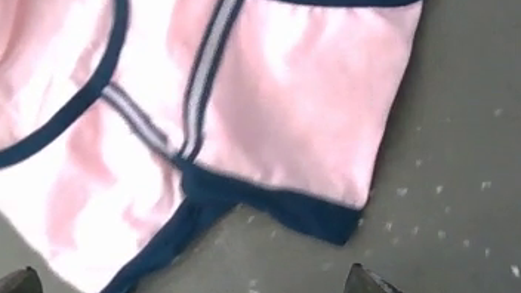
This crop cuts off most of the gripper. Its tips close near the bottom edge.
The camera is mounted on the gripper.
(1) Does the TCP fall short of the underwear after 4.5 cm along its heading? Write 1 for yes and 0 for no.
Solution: 1
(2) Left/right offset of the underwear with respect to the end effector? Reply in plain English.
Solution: Maybe 0.4 cm left.
